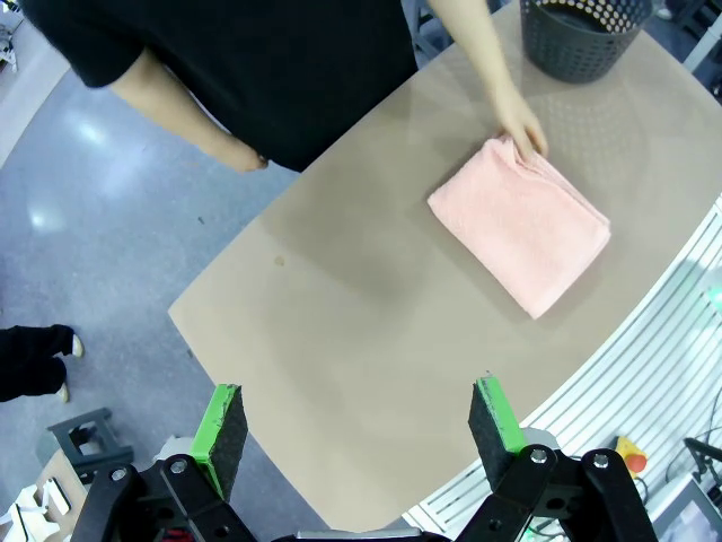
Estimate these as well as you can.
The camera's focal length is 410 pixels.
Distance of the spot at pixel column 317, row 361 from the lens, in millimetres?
About 712 millimetres.
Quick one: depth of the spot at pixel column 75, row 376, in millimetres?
Its depth is about 1900 millimetres.
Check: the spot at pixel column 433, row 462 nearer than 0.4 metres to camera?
No.
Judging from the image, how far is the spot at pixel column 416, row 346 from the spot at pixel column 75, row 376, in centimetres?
roughly 216.5 centimetres
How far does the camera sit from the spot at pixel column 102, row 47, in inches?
Close to 15.4 inches.
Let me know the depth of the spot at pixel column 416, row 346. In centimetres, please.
That's 68.0 centimetres.
